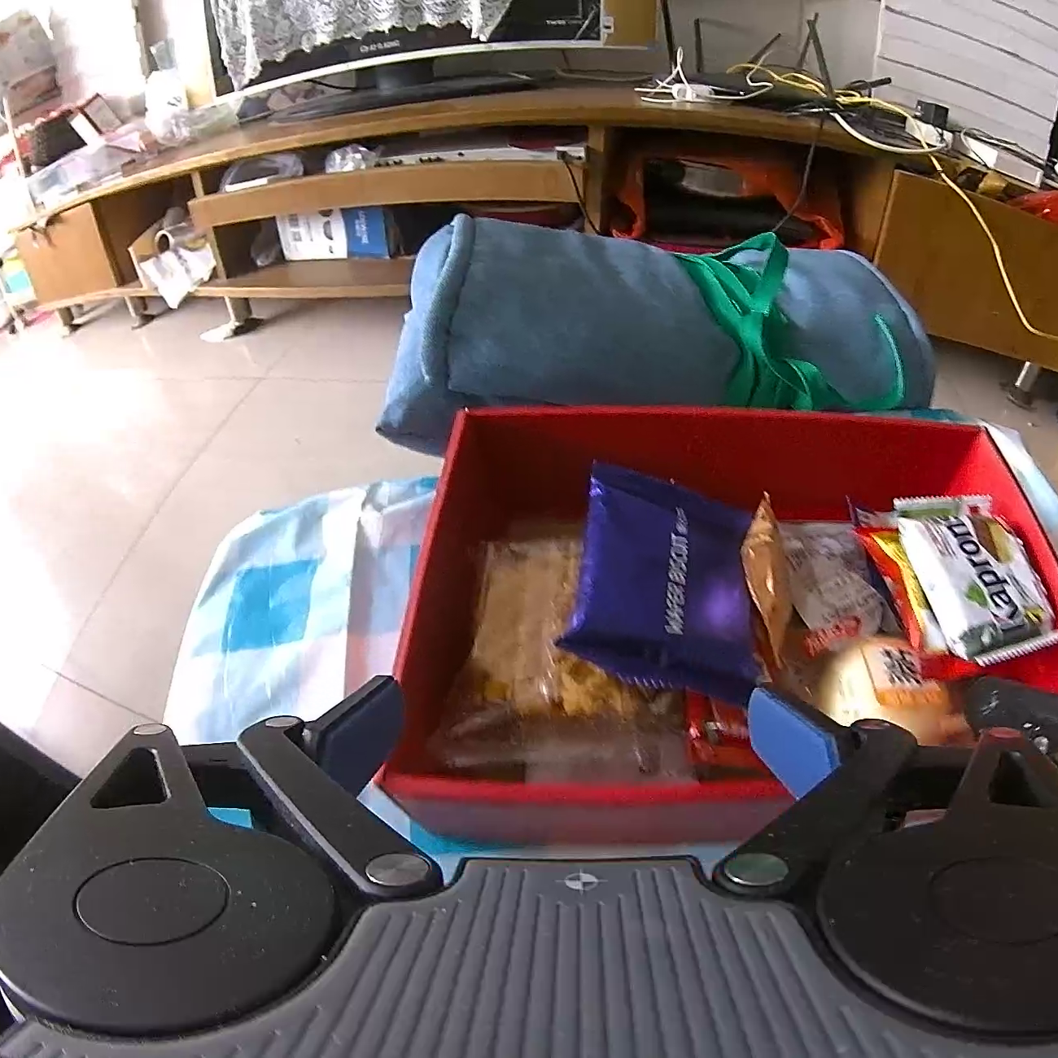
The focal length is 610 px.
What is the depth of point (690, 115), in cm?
63.3
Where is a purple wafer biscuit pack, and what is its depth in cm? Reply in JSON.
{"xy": [664, 587], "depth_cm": 22.5}
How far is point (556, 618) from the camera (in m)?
0.228
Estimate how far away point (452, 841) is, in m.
0.220
